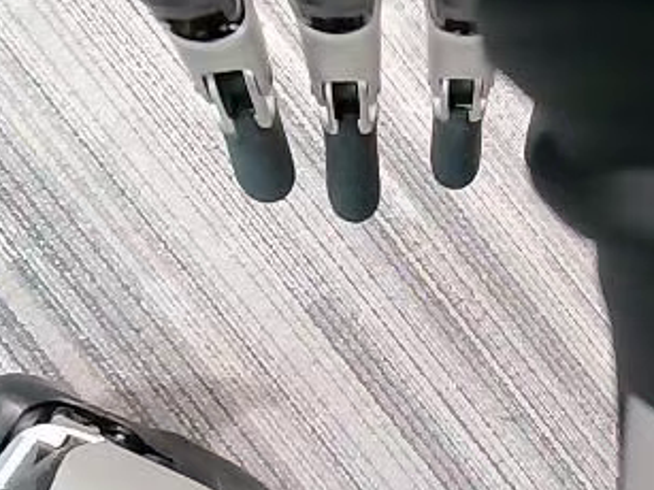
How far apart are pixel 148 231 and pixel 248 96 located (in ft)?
1.196

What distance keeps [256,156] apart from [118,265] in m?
0.351

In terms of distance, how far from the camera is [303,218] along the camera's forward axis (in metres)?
0.507

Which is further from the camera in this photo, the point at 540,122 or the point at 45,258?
the point at 45,258

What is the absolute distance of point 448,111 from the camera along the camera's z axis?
0.154 metres

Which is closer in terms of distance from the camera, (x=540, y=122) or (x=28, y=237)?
(x=540, y=122)

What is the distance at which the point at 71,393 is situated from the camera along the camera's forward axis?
0.453m

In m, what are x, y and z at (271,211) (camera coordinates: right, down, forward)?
(-0.040, -0.024, 0.505)

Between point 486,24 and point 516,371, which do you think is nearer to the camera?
point 486,24

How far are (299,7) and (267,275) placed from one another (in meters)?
0.382

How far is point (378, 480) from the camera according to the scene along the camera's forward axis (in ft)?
1.511

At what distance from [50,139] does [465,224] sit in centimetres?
31.5

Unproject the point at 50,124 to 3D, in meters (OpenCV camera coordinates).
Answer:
(-0.193, -0.084, 0.497)

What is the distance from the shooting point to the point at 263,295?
19.16 inches

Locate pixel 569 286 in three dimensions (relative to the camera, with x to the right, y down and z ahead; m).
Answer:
(0.208, 0.035, 0.525)

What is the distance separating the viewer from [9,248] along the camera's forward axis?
0.473m

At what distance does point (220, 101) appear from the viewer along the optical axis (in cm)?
14.1

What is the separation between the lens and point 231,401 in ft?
1.520

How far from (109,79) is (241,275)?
0.572 ft

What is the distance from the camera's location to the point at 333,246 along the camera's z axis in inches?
19.83

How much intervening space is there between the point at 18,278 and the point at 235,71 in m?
0.387
